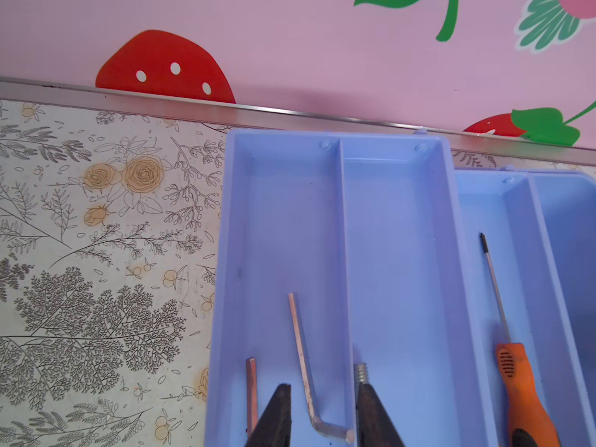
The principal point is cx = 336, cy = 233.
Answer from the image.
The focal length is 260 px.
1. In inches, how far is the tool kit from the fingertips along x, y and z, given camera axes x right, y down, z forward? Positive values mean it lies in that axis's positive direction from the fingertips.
(0.9, -1.4, 2.2)
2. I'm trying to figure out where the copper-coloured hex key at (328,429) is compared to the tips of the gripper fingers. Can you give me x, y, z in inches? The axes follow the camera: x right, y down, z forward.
(0.1, 1.2, 1.3)
